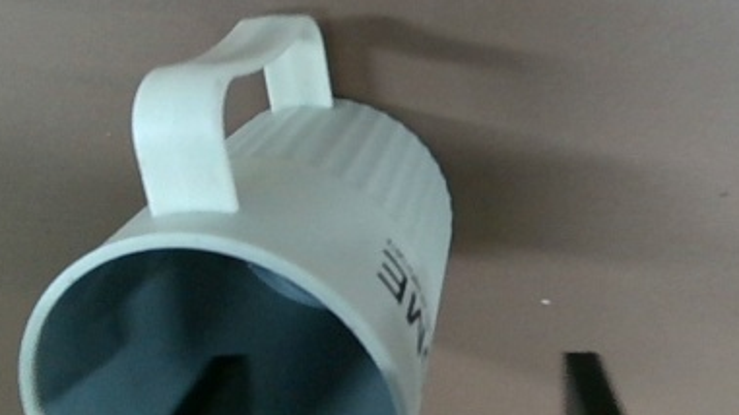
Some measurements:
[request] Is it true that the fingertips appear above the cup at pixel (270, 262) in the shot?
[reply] no
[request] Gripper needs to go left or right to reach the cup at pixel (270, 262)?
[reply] left
